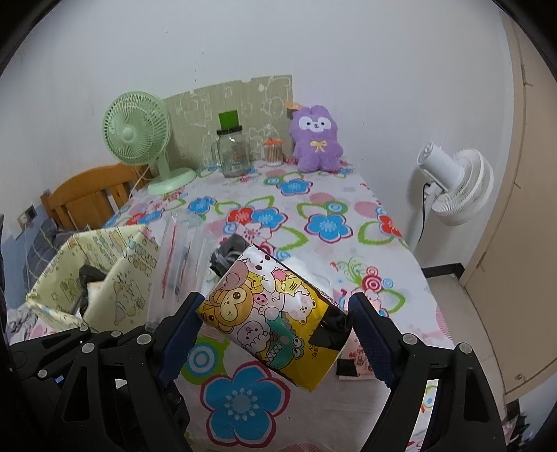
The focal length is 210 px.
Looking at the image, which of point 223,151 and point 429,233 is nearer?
point 223,151

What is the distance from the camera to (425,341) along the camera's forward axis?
174 mm

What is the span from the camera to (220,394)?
0.160 meters

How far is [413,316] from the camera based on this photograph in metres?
0.202

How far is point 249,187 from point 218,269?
0.987 ft

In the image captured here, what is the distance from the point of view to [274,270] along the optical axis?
112 millimetres

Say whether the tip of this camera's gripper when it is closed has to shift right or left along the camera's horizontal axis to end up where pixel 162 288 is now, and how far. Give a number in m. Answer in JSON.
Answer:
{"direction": "left", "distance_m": 0.076}

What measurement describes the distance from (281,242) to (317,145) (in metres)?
0.327

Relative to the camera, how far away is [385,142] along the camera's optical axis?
619mm

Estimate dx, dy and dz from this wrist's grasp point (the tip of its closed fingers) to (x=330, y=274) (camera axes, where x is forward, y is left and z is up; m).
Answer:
(0.143, -0.069, -0.010)

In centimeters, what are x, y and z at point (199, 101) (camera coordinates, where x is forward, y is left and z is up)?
(55.6, 25.0, 44.2)

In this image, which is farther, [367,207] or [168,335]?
[367,207]

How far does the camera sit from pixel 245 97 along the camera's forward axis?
0.555m

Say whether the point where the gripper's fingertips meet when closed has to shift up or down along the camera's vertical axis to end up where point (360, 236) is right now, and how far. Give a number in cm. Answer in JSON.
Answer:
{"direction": "up", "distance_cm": 3.9}

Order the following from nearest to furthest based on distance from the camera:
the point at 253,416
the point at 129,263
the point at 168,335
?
the point at 168,335, the point at 253,416, the point at 129,263

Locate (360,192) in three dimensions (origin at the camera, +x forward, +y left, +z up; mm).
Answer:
(445, -187, 103)

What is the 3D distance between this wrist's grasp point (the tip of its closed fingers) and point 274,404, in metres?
0.116

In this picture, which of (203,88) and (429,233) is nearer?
(203,88)

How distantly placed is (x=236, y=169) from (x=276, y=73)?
13.05 inches

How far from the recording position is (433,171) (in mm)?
504

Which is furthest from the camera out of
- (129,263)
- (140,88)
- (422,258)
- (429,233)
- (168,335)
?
(422,258)

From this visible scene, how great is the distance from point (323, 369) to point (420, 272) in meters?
0.245

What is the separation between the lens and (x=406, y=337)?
6.8 centimetres

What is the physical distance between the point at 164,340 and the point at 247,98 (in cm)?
68.2

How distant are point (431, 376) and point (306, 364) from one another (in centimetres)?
5.7

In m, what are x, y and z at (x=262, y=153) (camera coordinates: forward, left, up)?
(0.672, 0.047, 0.282)

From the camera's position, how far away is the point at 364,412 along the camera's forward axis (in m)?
0.132
